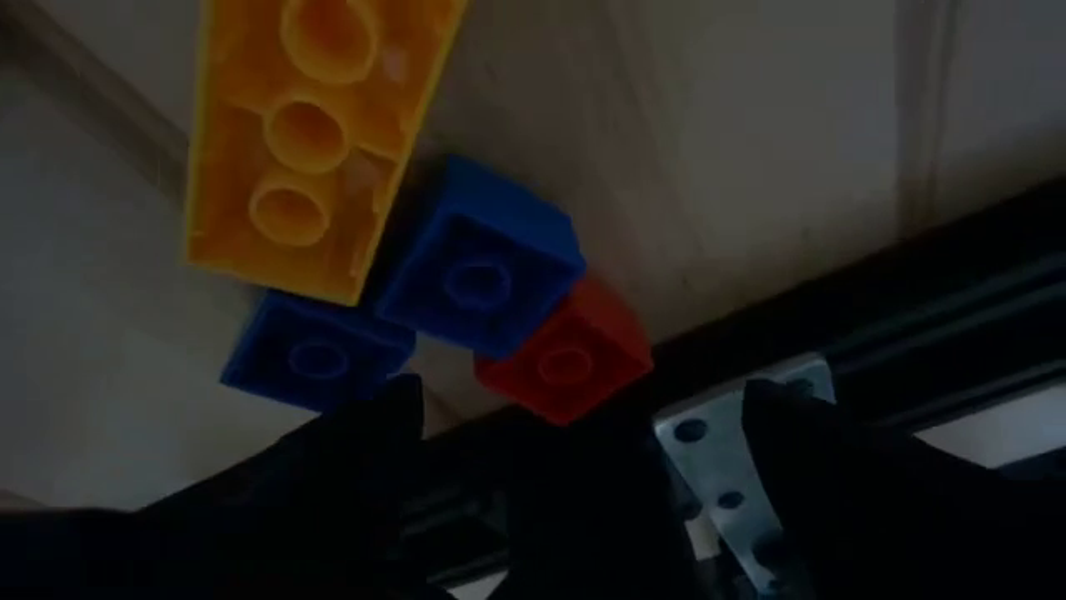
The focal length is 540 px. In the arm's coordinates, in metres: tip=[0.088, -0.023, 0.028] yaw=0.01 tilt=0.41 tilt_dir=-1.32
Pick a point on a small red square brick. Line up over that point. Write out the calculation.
Small red square brick: at (583, 357)
Where the gripper would land: (576, 326)
Offset right in the picture ≈ 0.002 m
Offset up in the picture ≈ -0.011 m
Picture right, in the arm's axes = (cos(yaw), sin(yaw)) = (cos(0.01), sin(0.01)) = (1.000, 0.010)
Picture up, in the arm's axes = (-sin(yaw), cos(yaw)) = (-0.010, 1.000)
Move = offset right × picture right + offset up × picture up = 0.002 × (1.000, 0.010) + (-0.011) × (-0.010, 1.000) = (0.002, -0.011) m
Goal = tip + move = (0.088, -0.023) + (0.002, -0.011) = (0.090, -0.034) m
Length of the move = √(0.002² + (-0.011)²) = 0.011 m
Lined up before moving (within 0.02 m)? 0.011 < 0.02, so yes
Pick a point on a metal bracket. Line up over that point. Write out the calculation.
Metal bracket: at (697, 425)
Where the gripper would land: (576, 326)
Offset right in the picture ≈ 0.039 m
Offset up in the picture ≈ -0.046 m
Picture right, in the arm's axes = (cos(yaw), sin(yaw)) = (cos(0.01), sin(0.01)) = (1.000, 0.010)
Picture up, in the arm's axes = (-sin(yaw), cos(yaw)) = (-0.010, 1.000)
Move = offset right × picture right + offset up × picture up = 0.039 × (1.000, 0.010) + (-0.046) × (-0.010, 1.000) = (0.039, -0.046) m
Goal = tip + move = (0.088, -0.023) + (0.039, -0.046) = (0.127, -0.069) m
Length of the move = √(0.039² + (-0.046)²) = 0.060 m
Lined up before moving (within 0.02 m)? 0.060 ≥ 0.02, so no
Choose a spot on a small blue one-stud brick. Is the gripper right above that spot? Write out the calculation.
Small blue one-stud brick: at (490, 265)
Where the gripper would land: (576, 326)
Offset right in the picture ≈ -0.019 m
Offset up in the picture ≈ 0.020 m
Picture right, in the arm's axes = (cos(yaw), sin(yaw)) = (cos(0.01), sin(0.01)) = (1.000, 0.010)
Picture up, in the arm's axes = (-sin(yaw), cos(yaw)) = (-0.010, 1.000)
Move = offset right × picture right + offset up × picture up = -0.019 × (1.000, 0.010) + 0.020 × (-0.010, 1.000) = (-0.019, 0.020) m
Goal = tip + move = (0.088, -0.023) + (-0.019, 0.020) = (0.069, -0.003) m
Length of the move = √((-0.019)² + 0.020²) = 0.028 m
Lined up (within 0.02 m)? 0.028 ≥ 0.02, so no
